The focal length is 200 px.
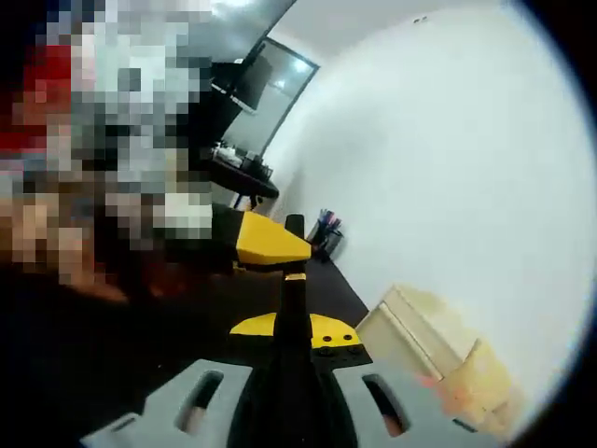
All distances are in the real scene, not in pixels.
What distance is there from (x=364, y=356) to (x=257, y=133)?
247.9 centimetres

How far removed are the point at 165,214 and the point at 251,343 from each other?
82 mm

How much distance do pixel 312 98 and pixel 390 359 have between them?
1.949m

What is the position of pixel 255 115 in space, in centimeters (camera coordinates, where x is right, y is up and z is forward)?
(-50.4, 131.4, 210.5)

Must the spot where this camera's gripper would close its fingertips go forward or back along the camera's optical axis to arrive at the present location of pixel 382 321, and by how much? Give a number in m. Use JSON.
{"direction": "forward", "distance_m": 0.075}

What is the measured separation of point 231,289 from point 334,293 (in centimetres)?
26.1

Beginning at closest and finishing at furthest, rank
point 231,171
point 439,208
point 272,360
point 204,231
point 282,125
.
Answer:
point 272,360, point 204,231, point 439,208, point 231,171, point 282,125

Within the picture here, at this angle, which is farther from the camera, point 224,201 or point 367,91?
point 224,201

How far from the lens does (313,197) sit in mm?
902

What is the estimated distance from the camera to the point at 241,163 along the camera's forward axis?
125.7 cm

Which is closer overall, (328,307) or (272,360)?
(272,360)

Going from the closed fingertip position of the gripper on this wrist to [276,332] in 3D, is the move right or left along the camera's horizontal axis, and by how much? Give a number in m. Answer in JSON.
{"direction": "left", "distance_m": 0.021}

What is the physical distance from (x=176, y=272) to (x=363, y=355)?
0.878 feet

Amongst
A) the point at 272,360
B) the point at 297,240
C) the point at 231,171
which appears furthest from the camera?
the point at 231,171

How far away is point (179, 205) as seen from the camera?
0.323 ft

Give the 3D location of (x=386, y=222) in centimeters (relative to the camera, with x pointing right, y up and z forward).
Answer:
(24.6, 0.3, 50.2)

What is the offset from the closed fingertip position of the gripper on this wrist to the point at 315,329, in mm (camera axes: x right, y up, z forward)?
(-2, 3, -40)

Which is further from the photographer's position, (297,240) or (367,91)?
(367,91)

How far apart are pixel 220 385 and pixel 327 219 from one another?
1.849 feet

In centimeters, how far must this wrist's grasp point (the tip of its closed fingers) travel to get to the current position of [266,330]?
5.0

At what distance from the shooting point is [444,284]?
0.305 metres

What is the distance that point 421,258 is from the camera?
377 millimetres

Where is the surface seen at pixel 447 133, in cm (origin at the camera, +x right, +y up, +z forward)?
(41.3, 24.9, 38.2)

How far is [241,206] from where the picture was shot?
2.111 m

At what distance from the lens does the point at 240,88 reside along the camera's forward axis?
83.6 cm

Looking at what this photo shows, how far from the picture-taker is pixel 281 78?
1.979m

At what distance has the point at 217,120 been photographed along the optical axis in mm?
866
